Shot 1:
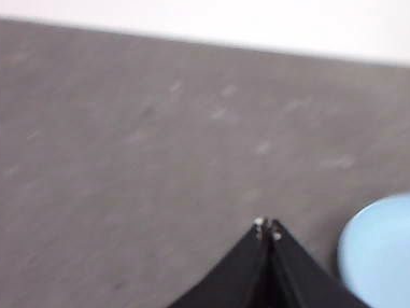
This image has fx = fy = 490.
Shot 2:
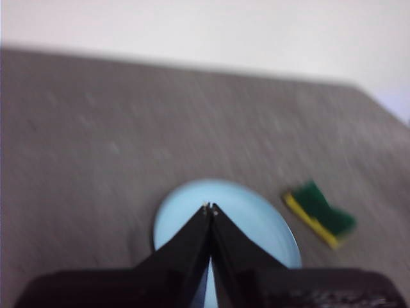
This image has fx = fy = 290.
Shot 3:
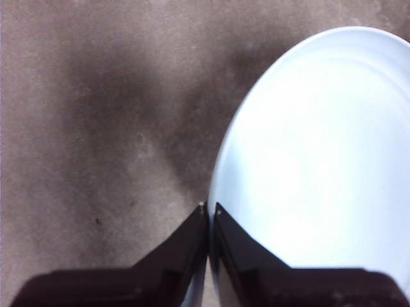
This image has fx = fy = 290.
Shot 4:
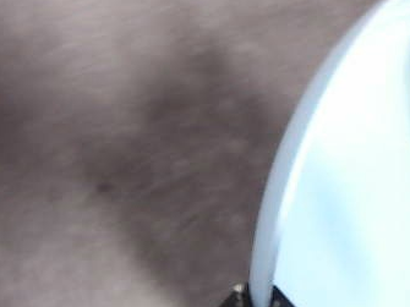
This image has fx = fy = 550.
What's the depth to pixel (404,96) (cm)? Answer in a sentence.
It's roughly 16.6cm from the lens.
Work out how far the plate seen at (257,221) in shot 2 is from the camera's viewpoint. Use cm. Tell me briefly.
Maybe 44.4cm.
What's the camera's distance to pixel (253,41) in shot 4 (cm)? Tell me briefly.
Looks like 28.7cm.
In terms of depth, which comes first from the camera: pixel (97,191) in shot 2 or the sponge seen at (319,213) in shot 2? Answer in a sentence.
That would be pixel (97,191) in shot 2.
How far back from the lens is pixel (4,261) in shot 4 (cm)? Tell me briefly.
Around 22.6cm.
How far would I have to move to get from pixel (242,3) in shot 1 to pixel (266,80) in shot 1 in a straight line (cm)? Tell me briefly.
Approximately 15.8cm.
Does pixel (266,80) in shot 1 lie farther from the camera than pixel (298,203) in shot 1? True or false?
True
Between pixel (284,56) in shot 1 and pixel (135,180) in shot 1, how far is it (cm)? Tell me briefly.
~43.3cm
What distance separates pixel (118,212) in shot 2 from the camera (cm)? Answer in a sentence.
The camera is 39.3cm from pixel (118,212) in shot 2.
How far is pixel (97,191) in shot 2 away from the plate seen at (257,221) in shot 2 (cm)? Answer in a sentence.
It's about 23.7cm.
